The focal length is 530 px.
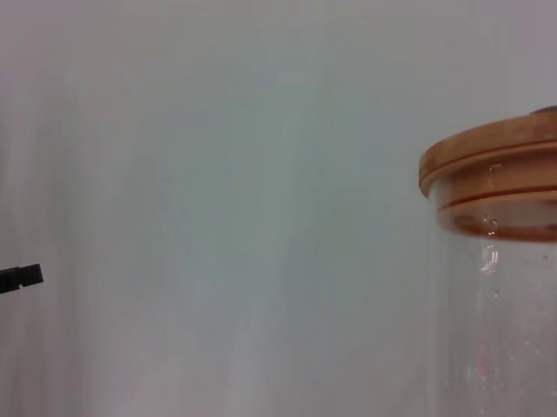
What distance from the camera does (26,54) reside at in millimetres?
455

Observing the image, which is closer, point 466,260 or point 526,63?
point 466,260

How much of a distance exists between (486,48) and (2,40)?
1.342 feet

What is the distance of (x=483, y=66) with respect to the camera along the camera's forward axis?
0.436 m

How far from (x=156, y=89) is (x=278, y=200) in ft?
0.467

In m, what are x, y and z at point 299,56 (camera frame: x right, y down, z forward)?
(0.013, -0.133, 0.454)

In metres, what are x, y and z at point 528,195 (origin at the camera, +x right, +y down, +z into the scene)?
(0.114, -0.007, 0.249)

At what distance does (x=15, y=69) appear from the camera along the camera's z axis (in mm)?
453

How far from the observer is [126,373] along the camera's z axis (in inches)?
16.26

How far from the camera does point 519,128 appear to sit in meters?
0.243

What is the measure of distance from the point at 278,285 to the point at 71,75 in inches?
9.87

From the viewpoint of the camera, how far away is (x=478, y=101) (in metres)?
0.431

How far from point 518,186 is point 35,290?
1.196ft

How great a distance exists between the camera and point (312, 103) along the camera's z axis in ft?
1.464

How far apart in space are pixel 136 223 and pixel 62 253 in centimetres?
6.4

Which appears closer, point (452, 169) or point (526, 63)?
point (452, 169)

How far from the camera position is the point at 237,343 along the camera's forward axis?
16.20 inches

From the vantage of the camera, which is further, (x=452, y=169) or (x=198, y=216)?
(x=198, y=216)

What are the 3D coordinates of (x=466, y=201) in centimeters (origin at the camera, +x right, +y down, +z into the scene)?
(9.5, -0.5, 27.8)

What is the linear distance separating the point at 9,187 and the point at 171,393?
215 mm

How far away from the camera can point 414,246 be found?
1.352 ft
